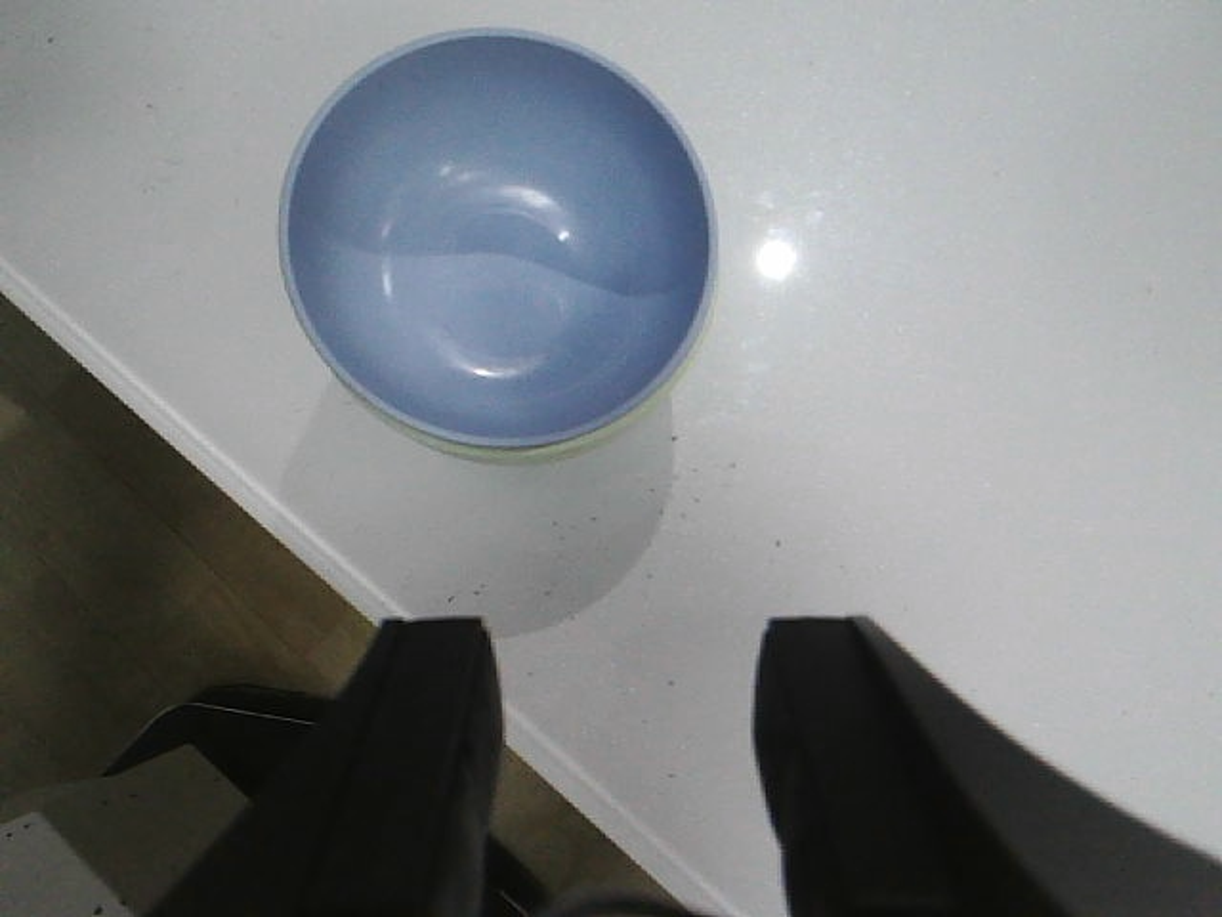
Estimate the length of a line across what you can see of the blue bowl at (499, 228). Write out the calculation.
True size ~ 13.5 cm
Edge pixels: (281, 239), (711, 239)
Size in pixels = 711 - 281 = 430 px
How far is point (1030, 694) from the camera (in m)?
0.32
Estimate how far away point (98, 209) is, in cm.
38.6
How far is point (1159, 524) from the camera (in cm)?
33.6
